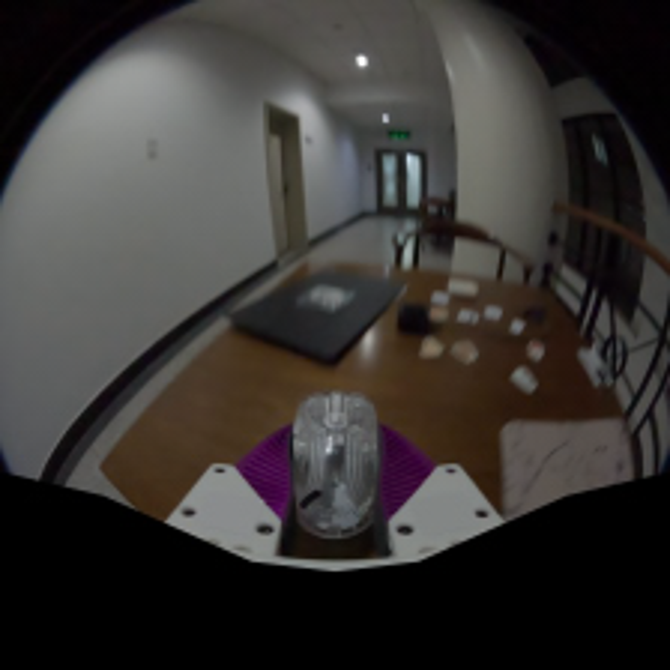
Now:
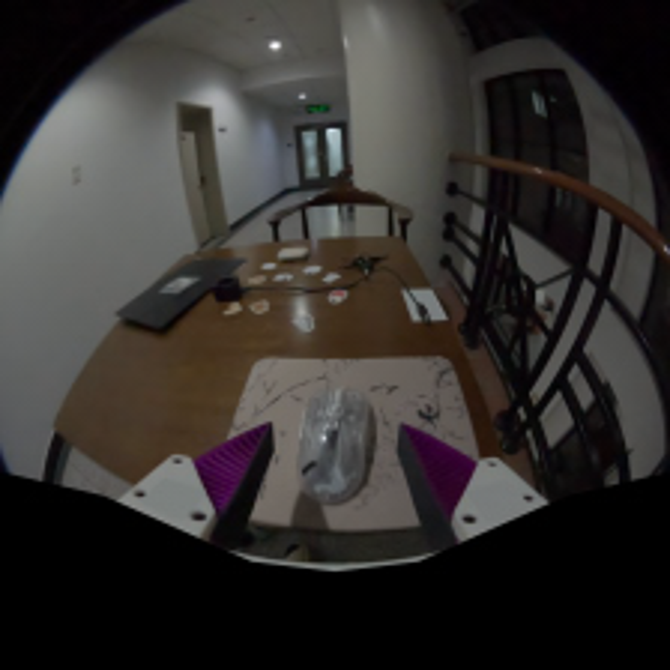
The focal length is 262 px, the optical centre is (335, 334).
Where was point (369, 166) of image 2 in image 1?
[477, 201]
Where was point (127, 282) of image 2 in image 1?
[198, 278]
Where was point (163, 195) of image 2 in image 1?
[246, 196]
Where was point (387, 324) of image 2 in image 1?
[584, 388]
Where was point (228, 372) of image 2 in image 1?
[474, 440]
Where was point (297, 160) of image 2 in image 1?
[376, 184]
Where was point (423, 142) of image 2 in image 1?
[531, 186]
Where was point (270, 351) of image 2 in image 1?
[509, 413]
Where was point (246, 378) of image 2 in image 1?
[500, 449]
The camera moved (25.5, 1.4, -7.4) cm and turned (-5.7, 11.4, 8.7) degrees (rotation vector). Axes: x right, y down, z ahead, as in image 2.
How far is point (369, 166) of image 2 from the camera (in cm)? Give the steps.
In image 1: (477, 201)
Lens distortion: too large to triangulate
Estimated depth ≈ 141.6 cm
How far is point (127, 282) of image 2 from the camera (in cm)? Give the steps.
In image 1: (198, 278)
Lens distortion: too large to triangulate
Estimated depth ≈ 171.6 cm
